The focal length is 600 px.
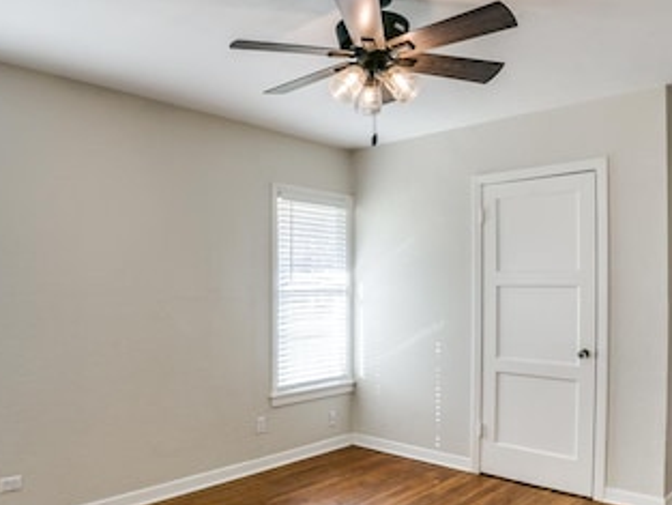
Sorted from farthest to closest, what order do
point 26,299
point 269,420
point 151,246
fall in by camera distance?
point 269,420
point 151,246
point 26,299

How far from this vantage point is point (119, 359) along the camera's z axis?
11.8 feet

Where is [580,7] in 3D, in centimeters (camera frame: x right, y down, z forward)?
(104, -105, 278)

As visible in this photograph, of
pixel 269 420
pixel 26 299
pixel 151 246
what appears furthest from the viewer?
pixel 269 420

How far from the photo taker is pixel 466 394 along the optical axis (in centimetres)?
465

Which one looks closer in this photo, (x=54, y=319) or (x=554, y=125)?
(x=54, y=319)

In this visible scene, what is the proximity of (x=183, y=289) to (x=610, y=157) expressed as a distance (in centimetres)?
290

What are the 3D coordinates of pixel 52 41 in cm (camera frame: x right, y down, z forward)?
(-143, -105, 293)

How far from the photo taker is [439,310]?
4.83m

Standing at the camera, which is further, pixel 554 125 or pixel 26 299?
pixel 554 125

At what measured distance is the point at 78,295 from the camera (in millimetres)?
3421

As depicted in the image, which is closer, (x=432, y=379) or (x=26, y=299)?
(x=26, y=299)

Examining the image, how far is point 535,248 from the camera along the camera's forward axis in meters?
4.36

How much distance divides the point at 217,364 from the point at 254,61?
6.84ft

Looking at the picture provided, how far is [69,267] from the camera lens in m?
3.38

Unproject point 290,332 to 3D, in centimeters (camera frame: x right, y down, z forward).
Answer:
(-38, 64, 478)

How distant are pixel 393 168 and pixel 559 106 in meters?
1.38

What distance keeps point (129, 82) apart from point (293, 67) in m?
1.01

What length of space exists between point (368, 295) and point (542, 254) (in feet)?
5.02

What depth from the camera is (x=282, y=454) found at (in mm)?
4620

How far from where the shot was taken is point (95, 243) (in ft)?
11.6

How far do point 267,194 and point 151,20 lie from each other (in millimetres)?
2014

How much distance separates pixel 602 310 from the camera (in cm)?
405
